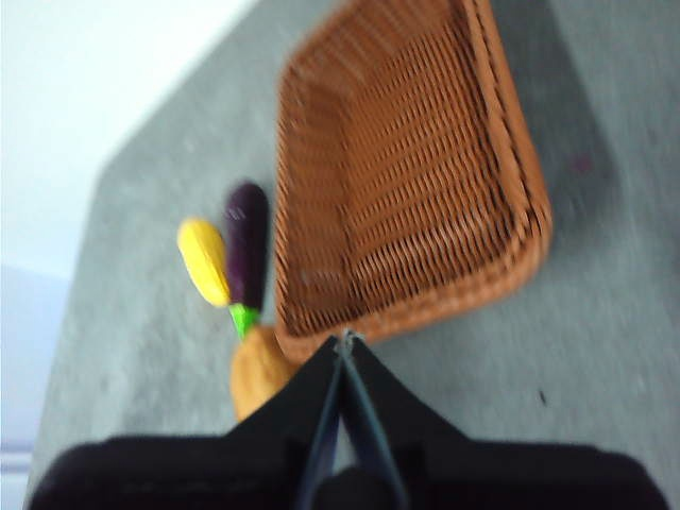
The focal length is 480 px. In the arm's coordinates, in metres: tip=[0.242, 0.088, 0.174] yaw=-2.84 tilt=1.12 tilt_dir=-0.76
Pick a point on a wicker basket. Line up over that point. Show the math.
Wicker basket: at (414, 211)
Where the gripper would land: (582, 428)
Offset right in the image ≈ -0.070 m
Offset up in the image ≈ 0.149 m
Image right, in the arm's axes = (cos(yaw), sin(yaw)) = (cos(-2.84), sin(-2.84)) = (-0.955, -0.297)
Image up, in the arm's axes = (-sin(yaw), cos(yaw)) = (0.297, -0.955)
Move = offset right * image right + offset up * image up = -0.070 * (-0.955, -0.297) + 0.149 * (0.297, -0.955) = (0.111, -0.122) m
New position = tip + move = (0.242, 0.088) + (0.111, -0.122) = (0.353, -0.034) m
Length of the move = sqrt(0.111^2 + (-0.122)^2) = 0.165 m
Lined up before moving (within 0.02 m)? 0.165 >= 0.02, so no
